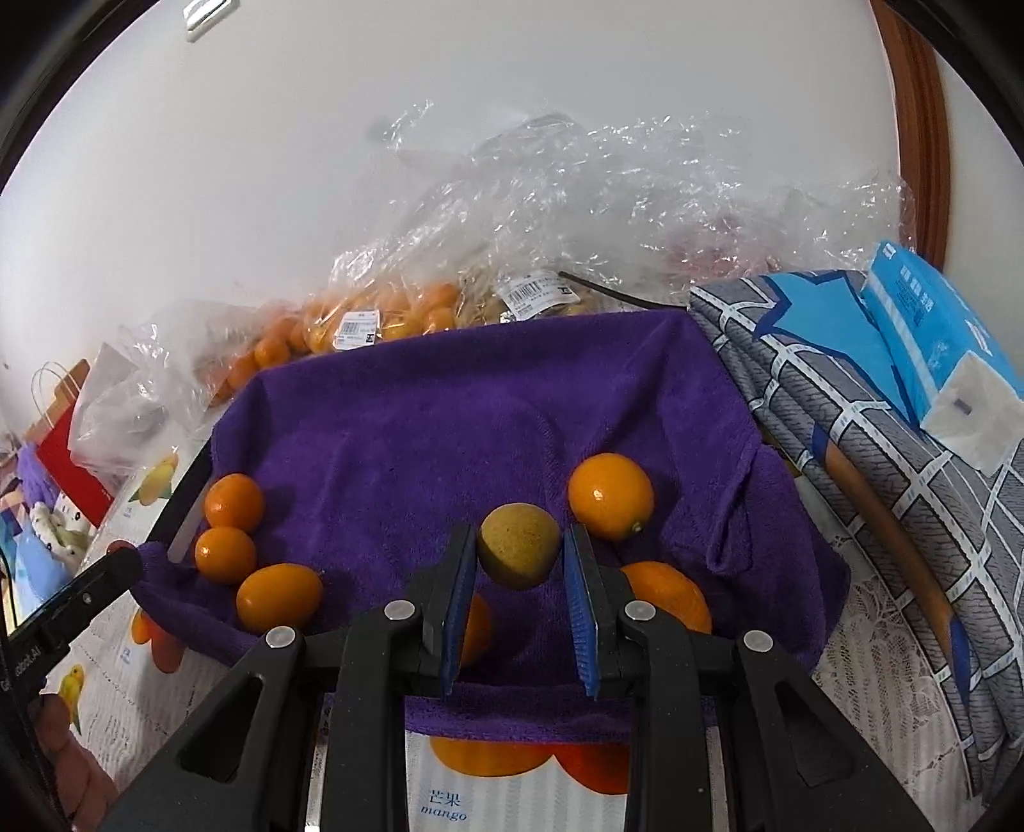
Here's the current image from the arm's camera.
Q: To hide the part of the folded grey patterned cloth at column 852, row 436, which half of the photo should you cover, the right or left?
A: right
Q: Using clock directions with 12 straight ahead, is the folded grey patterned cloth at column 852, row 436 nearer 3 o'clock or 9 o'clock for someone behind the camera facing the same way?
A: 3 o'clock
